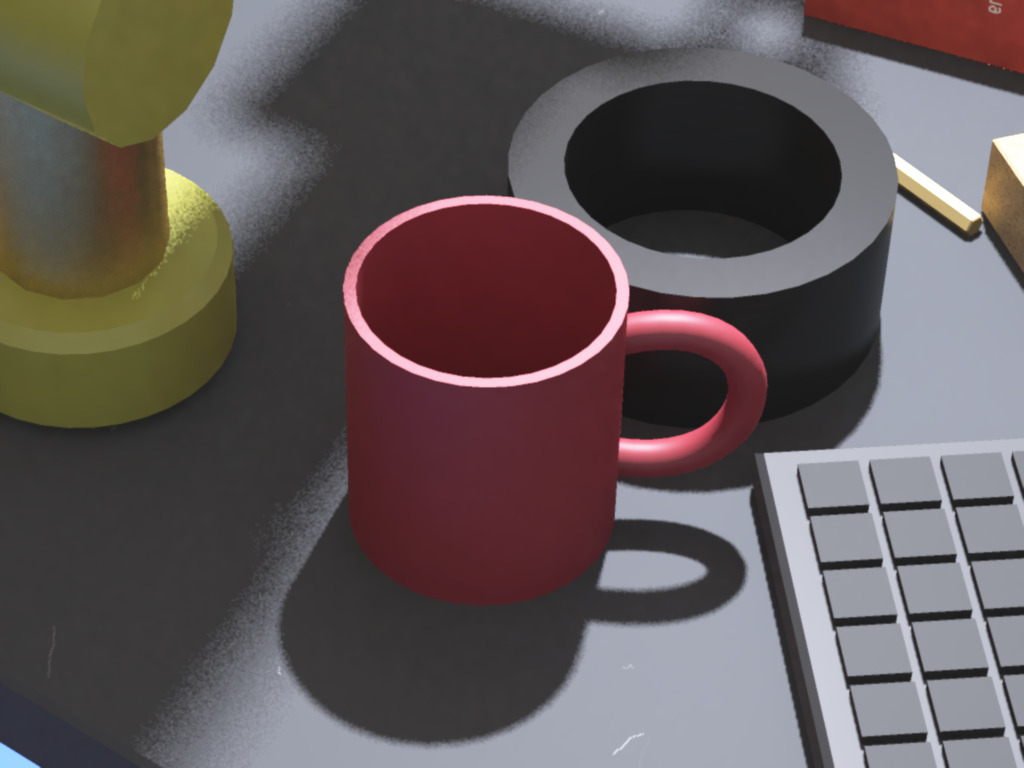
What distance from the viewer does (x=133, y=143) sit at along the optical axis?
30.16 inches

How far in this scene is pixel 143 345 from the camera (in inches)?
31.74

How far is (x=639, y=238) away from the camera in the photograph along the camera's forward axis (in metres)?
0.887

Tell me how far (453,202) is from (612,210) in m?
0.118

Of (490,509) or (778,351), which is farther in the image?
(778,351)

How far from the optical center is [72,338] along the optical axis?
80.2cm

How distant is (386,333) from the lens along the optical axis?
79.1cm

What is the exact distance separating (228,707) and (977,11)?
34.0 centimetres

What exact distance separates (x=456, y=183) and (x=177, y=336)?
125mm

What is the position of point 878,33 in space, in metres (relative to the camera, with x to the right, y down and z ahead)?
(0.115, -0.110, 0.958)

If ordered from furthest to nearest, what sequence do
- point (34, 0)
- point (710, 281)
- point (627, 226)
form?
point (627, 226), point (710, 281), point (34, 0)

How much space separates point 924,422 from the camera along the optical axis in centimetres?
83.4

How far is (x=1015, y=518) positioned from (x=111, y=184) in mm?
248

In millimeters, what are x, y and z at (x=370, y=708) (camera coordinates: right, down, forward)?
(-35, 80, 757)

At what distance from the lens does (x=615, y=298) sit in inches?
29.87

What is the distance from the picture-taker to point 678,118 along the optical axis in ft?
2.861

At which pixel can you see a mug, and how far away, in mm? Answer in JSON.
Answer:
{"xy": [516, 445], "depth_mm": 743}

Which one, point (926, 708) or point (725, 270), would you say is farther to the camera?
point (725, 270)
